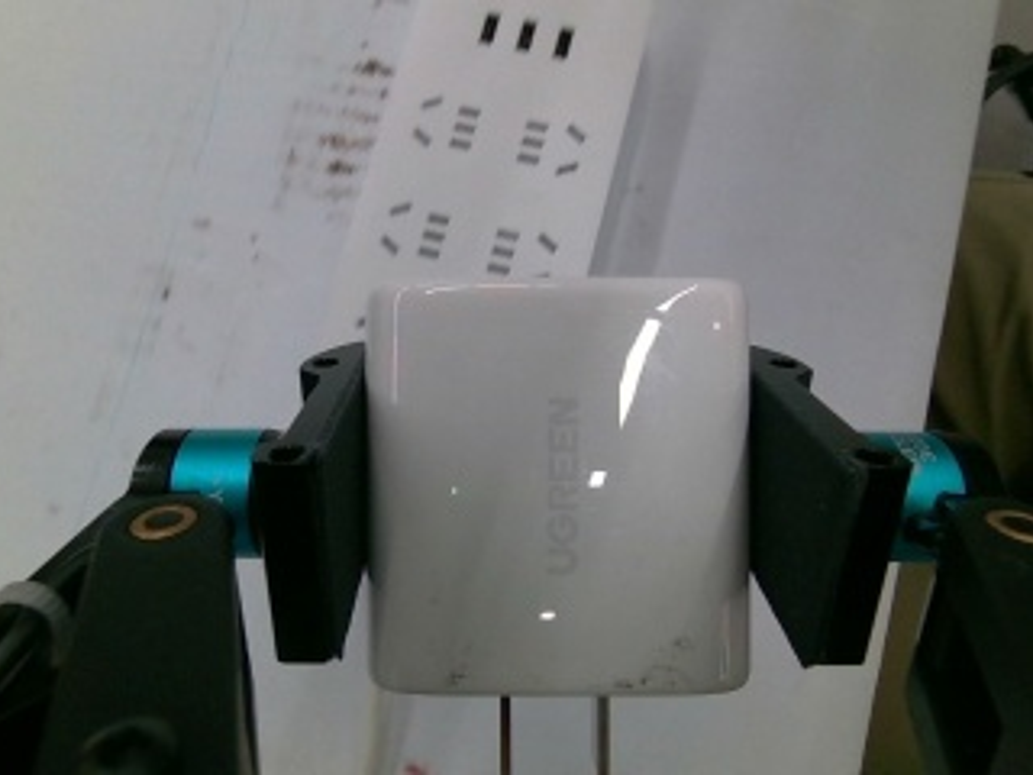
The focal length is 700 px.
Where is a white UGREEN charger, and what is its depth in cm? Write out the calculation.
Position in the image: (563, 385)
Endpoints: (558, 282), (558, 692)
Apparent size = 692 − 282 = 410 px
True size ≈ 5.1 cm
Depth = focal length × true size / apparent size = 700 × 5.1 / 410 = 8.7 cm
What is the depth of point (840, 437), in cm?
7.6
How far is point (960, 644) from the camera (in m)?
0.066
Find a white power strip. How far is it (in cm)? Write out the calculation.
Position in the image: (505, 117)
Endpoints: (378, 142), (606, 201)
Apparent size = √((606 − 378)² + (201 − 142)²) = 236 px
True size ≈ 8.5 cm
Depth = focal length × true size / apparent size = 700 × 8.5 / 236 = 25.2 cm
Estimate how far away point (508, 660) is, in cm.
8.7
